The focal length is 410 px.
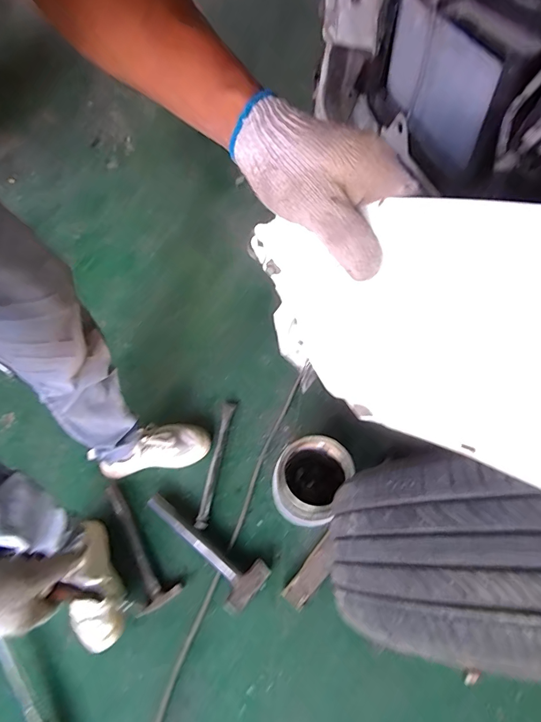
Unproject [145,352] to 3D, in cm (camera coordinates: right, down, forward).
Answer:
(-36.5, -2.6, 120.3)

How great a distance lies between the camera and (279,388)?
3.864ft

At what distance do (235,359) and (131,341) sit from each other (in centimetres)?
31.3

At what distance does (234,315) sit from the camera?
4.508 ft

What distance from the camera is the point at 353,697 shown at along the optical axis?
781 mm

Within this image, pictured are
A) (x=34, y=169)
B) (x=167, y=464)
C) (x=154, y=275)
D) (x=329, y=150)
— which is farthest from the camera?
(x=34, y=169)

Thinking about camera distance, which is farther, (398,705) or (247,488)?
(247,488)

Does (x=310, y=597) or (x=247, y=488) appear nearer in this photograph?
(x=310, y=597)

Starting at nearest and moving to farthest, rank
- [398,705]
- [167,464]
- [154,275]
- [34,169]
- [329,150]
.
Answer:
[329,150]
[398,705]
[167,464]
[154,275]
[34,169]

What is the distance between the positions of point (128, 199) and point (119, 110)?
1.758 feet

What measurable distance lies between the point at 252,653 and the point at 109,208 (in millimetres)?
1515

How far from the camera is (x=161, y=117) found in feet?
5.889

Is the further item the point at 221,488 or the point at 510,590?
the point at 221,488

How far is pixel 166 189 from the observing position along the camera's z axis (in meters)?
1.639

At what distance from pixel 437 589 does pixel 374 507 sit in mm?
116

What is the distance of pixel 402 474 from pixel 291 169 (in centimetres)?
38.3

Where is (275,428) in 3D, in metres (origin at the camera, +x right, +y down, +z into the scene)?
(0.012, 0.177, 1.073)

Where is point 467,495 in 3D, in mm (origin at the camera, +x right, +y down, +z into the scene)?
(202, 137, 421)

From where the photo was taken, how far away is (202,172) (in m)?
1.658

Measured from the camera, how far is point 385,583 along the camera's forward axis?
0.477 m

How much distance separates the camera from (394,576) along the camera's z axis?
463 mm

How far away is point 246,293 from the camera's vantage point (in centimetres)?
142.6

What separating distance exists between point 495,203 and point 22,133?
215.6 centimetres
